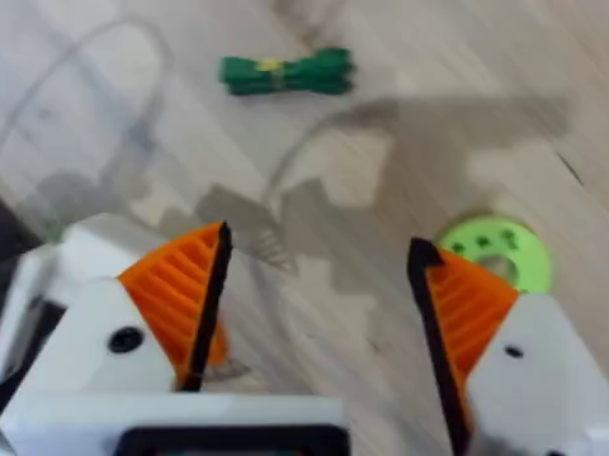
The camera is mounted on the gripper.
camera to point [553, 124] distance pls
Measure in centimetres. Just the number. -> 34.1
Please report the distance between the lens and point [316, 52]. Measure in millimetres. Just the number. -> 348
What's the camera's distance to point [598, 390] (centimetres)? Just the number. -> 9.9
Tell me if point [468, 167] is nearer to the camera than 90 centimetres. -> yes
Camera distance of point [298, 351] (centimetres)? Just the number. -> 41.3
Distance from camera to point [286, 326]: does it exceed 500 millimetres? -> no
